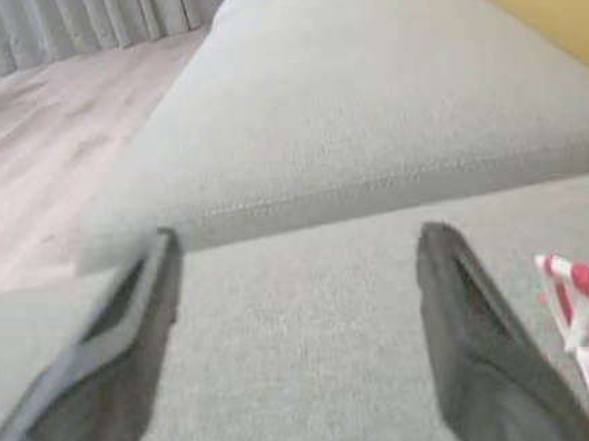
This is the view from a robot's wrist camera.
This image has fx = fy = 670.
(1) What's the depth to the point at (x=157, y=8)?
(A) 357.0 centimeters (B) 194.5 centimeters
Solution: (A) 357.0 centimeters
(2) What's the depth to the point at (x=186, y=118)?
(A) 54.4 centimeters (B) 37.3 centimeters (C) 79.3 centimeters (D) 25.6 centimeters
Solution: (C) 79.3 centimeters
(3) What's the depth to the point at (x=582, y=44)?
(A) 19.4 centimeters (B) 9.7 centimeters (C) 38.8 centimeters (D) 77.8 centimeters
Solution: (D) 77.8 centimeters
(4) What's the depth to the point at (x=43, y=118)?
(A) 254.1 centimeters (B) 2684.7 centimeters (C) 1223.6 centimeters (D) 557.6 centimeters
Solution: (A) 254.1 centimeters
